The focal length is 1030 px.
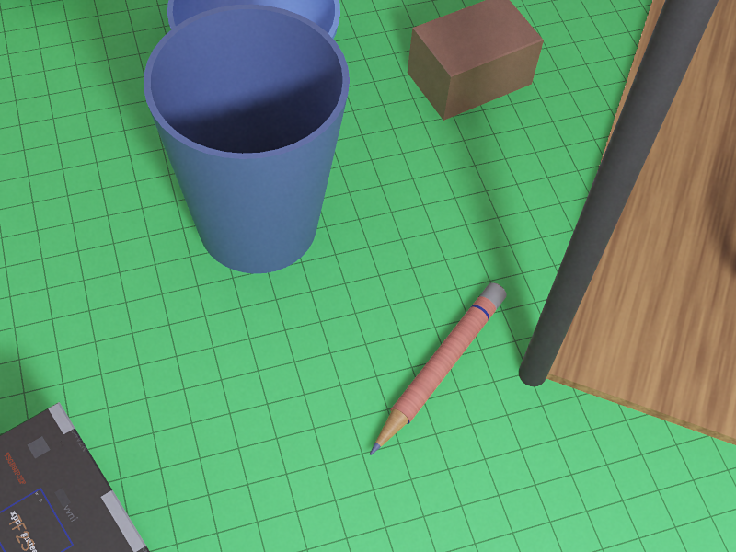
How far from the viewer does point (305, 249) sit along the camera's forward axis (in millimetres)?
533

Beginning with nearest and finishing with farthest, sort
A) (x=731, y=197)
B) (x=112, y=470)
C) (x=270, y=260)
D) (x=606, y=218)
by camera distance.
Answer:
(x=606, y=218) → (x=112, y=470) → (x=270, y=260) → (x=731, y=197)

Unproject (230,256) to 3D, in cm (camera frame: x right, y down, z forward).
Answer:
(-6.9, -1.0, 51.4)

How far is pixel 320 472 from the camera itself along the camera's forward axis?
474 millimetres

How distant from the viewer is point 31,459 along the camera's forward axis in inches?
15.72

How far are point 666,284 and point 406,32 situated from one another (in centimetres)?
22.1

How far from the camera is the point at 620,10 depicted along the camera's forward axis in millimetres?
641

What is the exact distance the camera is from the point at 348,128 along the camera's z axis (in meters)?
0.581

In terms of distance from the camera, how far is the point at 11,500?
390mm

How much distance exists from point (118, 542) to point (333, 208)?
22.9 cm

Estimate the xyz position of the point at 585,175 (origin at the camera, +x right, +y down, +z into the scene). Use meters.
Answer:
(0.121, -0.056, 0.572)

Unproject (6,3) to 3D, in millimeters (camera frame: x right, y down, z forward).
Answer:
(-218, -164, 618)

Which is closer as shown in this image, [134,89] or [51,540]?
[51,540]

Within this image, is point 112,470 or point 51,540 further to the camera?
point 112,470

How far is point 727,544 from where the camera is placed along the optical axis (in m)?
0.466

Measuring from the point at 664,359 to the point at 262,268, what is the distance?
0.676ft

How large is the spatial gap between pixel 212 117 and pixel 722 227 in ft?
0.906

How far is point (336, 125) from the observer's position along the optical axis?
0.446m

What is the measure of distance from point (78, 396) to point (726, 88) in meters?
0.403

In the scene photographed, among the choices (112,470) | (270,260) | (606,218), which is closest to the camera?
(606,218)

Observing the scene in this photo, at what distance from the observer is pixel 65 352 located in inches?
19.66

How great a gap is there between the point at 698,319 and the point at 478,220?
124 millimetres

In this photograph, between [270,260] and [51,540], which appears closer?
[51,540]
